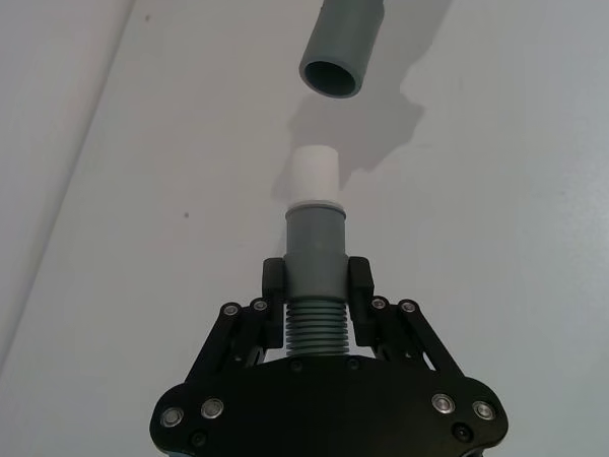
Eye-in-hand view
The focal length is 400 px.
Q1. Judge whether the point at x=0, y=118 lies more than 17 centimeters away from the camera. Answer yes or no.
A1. yes

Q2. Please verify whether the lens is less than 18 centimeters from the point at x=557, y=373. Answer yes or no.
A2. no

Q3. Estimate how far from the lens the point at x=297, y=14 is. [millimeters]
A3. Roughly 444 millimeters.

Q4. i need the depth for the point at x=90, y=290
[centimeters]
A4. The depth is 35 centimeters.

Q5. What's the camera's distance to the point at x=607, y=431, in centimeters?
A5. 23 centimeters or so.

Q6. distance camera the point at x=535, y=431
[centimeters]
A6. The camera is 24 centimeters from the point at x=535, y=431.

